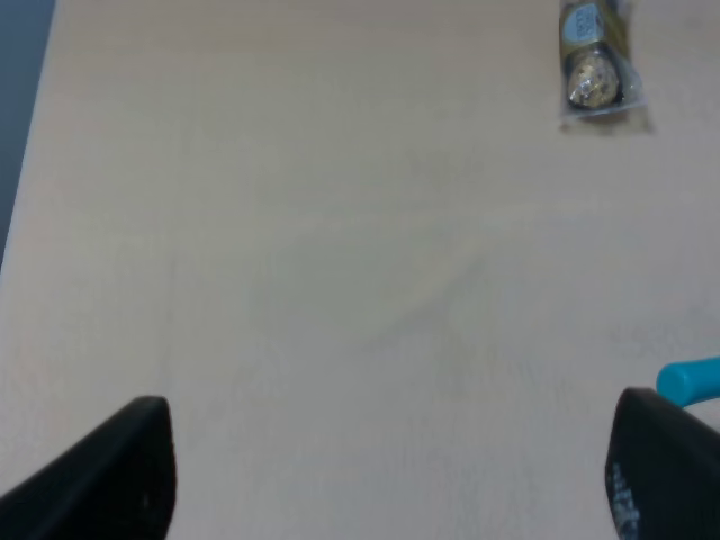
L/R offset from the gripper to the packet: Right: 155 millimetres
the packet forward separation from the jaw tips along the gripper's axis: 368 millimetres
